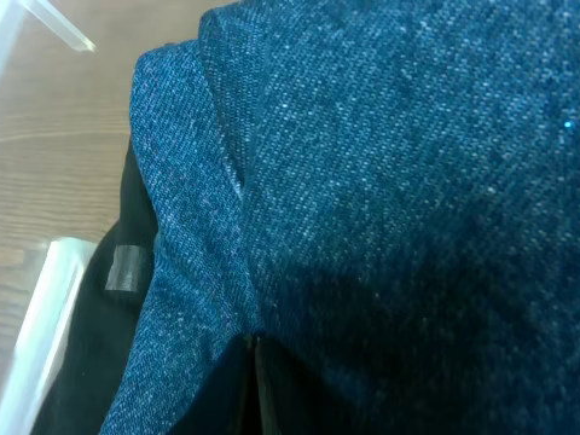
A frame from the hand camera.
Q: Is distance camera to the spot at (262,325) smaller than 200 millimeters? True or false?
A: true
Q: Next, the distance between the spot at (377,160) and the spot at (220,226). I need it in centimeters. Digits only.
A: 4.5
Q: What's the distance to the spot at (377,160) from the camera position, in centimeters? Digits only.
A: 10.6
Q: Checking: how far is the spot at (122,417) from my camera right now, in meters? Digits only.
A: 0.083
